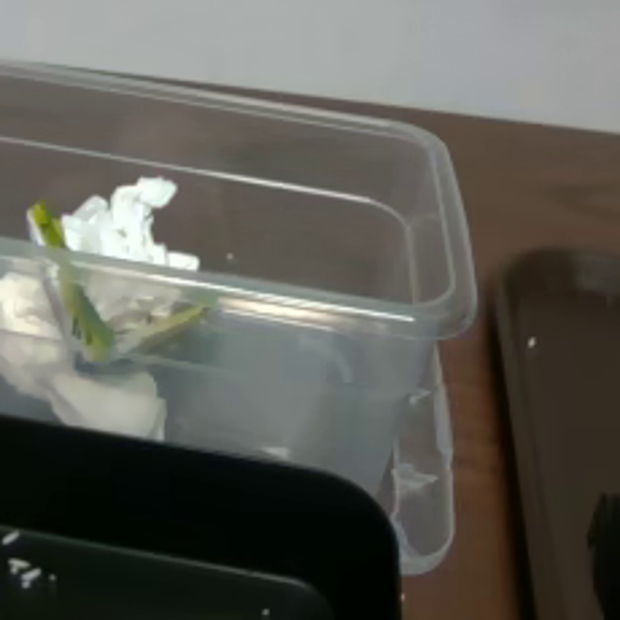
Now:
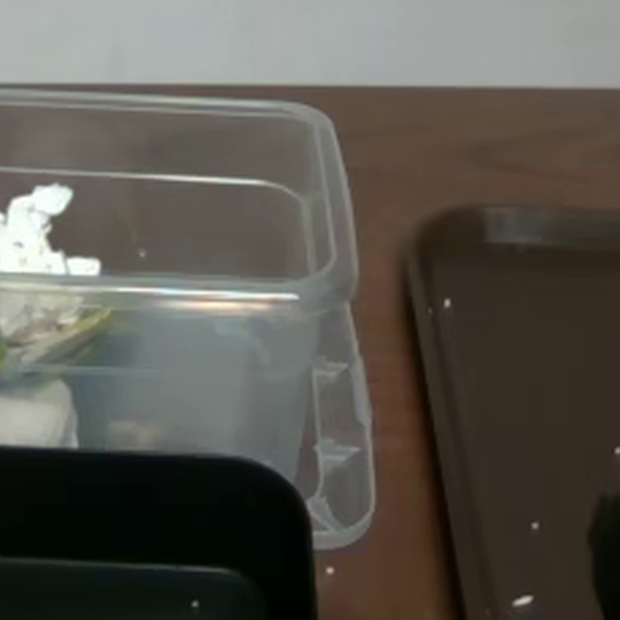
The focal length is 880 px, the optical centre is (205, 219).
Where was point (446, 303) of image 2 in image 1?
[530, 342]
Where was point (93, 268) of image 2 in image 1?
[192, 264]
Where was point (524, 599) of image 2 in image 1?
out of view
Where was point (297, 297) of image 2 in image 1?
[412, 320]
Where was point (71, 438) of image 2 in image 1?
[159, 430]
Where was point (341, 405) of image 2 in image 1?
[420, 432]
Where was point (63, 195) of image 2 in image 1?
[167, 189]
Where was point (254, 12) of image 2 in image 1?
[356, 27]
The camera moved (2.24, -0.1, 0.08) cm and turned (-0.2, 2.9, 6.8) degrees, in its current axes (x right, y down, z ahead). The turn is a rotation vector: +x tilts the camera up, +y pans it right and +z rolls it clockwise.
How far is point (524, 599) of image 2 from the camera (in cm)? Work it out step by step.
Match in image 1: out of view, so can't triangulate
Depth by eye ≈ 27.2 cm
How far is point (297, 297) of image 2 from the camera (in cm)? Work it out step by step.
Match in image 1: (412, 320)
Lens distortion: small
Corrected for the turn = (412, 320) rotated by (0.2, -2.9, -6.8) degrees = (376, 294)
Shift in x = 376 - 297 = 79 px
Pixels from centre = 376 - 205 = 171 px
Depth = (focal length × move right - pixels from centre × move ahead) / shift = (880 × 2.24 - 171 × 0.08) / 79 = (1971.2 - 13.68) / 79 = 1957.52 / 79 = 24.8 cm
